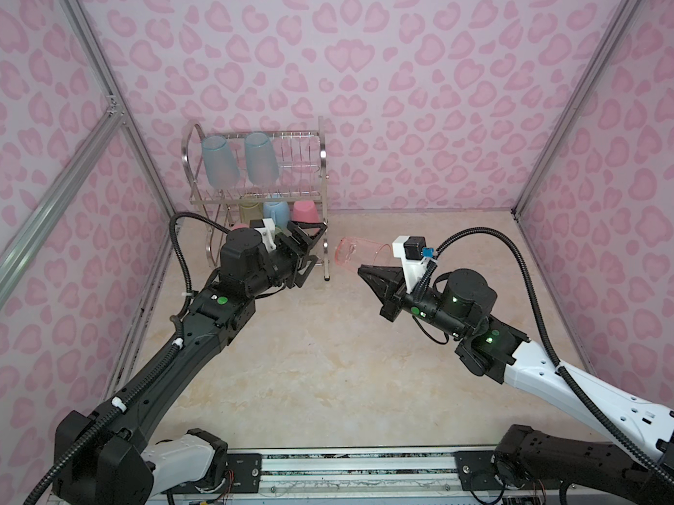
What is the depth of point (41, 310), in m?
0.72
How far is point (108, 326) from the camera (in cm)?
92.6
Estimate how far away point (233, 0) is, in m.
0.80
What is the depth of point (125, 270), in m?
1.02
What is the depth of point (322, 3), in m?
0.81
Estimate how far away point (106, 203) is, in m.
0.93
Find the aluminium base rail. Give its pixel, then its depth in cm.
(300, 477), 75.1 cm
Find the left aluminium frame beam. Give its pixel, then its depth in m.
(113, 116), 0.907 m
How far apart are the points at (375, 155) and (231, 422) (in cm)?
81.2
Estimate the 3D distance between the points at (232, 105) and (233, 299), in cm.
62.2
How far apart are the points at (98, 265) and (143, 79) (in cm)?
47.9
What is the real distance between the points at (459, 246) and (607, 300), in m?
0.61
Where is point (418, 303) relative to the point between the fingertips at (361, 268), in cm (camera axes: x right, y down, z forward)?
8.8, 5.2, -7.4
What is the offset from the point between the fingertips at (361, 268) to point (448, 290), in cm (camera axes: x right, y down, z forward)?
11.8, 2.2, -13.8
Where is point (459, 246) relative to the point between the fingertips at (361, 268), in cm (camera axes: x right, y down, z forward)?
14.4, -4.3, -10.8
